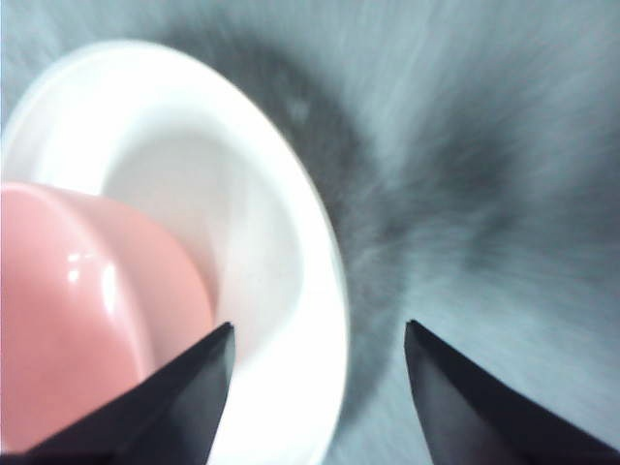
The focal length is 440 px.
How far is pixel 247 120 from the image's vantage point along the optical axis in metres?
0.145

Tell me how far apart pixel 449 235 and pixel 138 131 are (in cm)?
13.4

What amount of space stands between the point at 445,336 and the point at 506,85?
8.1 centimetres

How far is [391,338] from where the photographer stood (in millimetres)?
155

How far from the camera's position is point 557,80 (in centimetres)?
12.0

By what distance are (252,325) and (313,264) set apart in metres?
0.040

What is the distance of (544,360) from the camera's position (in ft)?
0.439

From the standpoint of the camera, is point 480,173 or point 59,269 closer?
point 480,173

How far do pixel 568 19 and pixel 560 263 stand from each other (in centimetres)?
6.7

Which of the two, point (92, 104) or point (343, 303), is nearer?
point (343, 303)

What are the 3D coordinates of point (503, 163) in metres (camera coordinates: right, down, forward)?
(0.055, -0.020, 0.130)

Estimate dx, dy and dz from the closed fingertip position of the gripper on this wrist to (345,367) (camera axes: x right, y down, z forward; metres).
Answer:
(0.009, 0.019, 0.034)

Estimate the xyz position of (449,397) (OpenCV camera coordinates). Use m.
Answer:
(0.027, 0.034, 0.089)

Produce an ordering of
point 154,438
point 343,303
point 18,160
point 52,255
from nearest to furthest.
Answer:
point 154,438
point 343,303
point 52,255
point 18,160

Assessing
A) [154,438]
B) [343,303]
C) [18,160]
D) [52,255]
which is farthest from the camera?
[18,160]

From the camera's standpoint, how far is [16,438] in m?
0.176

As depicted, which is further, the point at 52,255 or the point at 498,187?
the point at 52,255

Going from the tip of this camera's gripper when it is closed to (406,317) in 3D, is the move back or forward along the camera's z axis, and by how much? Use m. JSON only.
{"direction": "forward", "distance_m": 0.028}

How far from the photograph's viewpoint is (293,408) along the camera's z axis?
170 millimetres

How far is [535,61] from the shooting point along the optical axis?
0.398ft

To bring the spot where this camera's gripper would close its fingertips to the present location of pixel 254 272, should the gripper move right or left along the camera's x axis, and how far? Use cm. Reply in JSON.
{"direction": "left", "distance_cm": 2.6}

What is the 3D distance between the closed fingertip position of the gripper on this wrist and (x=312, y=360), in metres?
0.044

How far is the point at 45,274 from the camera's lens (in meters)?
0.186

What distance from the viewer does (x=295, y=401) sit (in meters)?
0.169

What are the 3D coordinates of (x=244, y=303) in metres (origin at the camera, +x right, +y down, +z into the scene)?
(-0.029, 0.029, 0.174)

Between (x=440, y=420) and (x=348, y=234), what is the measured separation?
0.074 metres
